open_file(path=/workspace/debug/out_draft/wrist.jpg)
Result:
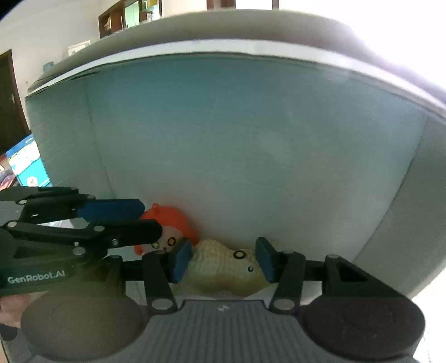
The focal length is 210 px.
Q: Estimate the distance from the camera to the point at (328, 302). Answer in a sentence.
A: The camera is 5.1 cm from the point at (328, 302).
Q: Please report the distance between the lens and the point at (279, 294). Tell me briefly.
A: Close to 6.2 cm.
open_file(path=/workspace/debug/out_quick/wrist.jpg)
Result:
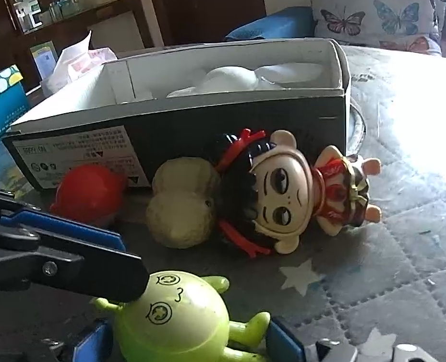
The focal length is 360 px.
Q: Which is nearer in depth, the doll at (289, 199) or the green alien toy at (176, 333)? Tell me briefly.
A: Should be the green alien toy.
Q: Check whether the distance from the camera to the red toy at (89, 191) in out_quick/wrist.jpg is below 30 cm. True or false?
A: True
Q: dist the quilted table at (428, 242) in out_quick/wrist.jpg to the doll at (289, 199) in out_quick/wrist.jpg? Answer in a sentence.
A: I get 9.7 cm.
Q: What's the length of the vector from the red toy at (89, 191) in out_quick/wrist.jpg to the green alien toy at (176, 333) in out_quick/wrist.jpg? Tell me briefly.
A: Around 13.6 cm, point to point.
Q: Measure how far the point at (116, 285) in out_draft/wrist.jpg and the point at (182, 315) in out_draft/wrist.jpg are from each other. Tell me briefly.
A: Approximately 2.9 cm.
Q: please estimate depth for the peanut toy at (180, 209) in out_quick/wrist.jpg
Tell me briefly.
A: Around 19.8 cm.
